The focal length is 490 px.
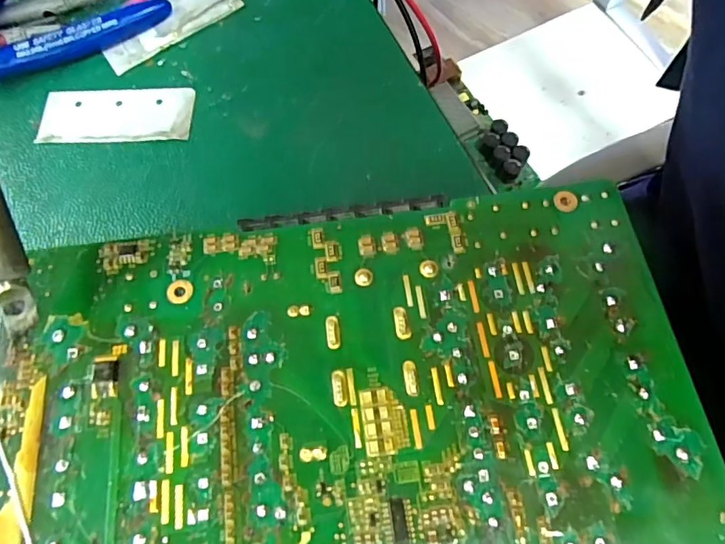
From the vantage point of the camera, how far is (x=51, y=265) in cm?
14.8

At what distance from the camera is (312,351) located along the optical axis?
0.454ft

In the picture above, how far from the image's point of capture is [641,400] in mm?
133

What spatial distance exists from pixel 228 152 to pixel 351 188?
2.19 inches

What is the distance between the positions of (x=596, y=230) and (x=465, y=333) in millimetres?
54

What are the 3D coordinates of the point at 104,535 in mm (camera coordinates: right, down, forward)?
(-63, 64, 120)

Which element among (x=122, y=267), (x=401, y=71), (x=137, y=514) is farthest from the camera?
(x=401, y=71)

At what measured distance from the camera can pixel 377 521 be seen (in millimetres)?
121

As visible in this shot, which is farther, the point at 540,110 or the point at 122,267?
the point at 540,110

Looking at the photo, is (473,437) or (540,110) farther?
(540,110)

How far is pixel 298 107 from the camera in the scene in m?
0.22

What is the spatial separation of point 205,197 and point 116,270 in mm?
66

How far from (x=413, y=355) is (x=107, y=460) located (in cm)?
8.5

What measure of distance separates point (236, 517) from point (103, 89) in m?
0.20

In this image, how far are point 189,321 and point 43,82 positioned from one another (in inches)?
6.57

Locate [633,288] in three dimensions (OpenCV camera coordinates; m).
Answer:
(0.080, 0.005, 0.145)

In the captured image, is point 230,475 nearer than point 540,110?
Yes

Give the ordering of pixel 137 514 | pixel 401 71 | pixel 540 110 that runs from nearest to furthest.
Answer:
pixel 137 514
pixel 401 71
pixel 540 110

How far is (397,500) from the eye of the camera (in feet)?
0.41

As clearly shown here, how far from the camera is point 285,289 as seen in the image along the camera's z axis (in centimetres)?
14.6

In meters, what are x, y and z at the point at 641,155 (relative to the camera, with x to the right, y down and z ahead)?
(0.220, -0.091, 0.386)

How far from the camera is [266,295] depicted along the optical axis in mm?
145

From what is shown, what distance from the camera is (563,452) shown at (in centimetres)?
12.8
